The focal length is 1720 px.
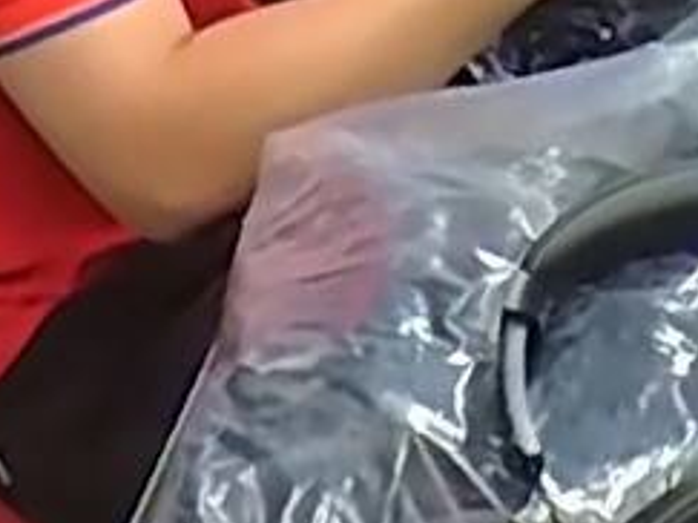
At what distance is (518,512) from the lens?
1.690ft

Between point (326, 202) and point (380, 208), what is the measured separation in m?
0.03

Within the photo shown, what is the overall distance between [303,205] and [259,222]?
3.5 centimetres

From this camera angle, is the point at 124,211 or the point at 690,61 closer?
the point at 690,61

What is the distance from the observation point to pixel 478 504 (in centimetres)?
51.7

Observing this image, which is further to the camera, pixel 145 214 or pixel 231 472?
pixel 145 214

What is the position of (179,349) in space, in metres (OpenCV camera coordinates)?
(-0.101, 0.052, 1.043)

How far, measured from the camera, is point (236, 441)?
53.9 cm

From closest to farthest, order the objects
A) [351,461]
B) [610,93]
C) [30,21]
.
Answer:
[351,461]
[610,93]
[30,21]

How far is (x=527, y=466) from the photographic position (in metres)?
0.52

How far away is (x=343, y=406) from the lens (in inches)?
21.12

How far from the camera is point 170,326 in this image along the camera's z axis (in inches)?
41.01

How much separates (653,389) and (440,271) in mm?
85

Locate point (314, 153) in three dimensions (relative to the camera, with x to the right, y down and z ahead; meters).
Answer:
(-0.014, -0.045, 0.720)

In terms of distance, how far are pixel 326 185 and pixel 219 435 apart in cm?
17.2

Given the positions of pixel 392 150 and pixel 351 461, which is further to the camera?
pixel 392 150

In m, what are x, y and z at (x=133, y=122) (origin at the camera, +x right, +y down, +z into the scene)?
(-0.105, -0.068, 0.849)

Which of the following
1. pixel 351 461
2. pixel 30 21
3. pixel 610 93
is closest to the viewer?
pixel 351 461

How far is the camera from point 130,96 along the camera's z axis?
85.0 centimetres

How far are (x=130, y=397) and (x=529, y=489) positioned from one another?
60.6 centimetres

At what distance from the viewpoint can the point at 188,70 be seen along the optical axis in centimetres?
84.4

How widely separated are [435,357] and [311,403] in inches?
1.67

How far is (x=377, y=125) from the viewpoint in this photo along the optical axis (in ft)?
2.31
